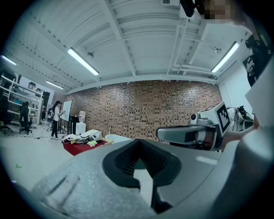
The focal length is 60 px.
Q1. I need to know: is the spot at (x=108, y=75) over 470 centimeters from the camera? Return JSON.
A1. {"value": false}

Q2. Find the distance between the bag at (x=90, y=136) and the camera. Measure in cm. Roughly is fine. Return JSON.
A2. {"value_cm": 75}

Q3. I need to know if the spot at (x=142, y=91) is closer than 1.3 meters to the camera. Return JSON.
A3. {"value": false}

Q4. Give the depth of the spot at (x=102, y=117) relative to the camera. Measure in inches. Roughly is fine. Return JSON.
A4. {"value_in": 81}

